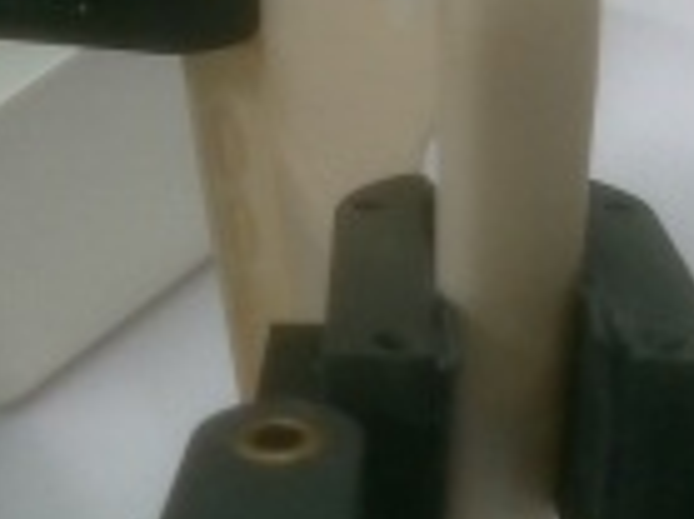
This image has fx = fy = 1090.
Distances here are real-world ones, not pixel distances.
distance from pixel (207, 37) to pixel (292, 147): 1.7 centimeters.
pixel (117, 296) distance to camera: 35.8 centimeters.
depth margin pixel (67, 242) over pixel (292, 147): 20.4 centimeters.
pixel (167, 391) distance from viewpoint: 33.9 centimeters.
camera-to-pixel (342, 137) distance: 11.9 centimeters.
pixel (207, 37) minus pixel (636, 496) depth: 5.5 centimeters.
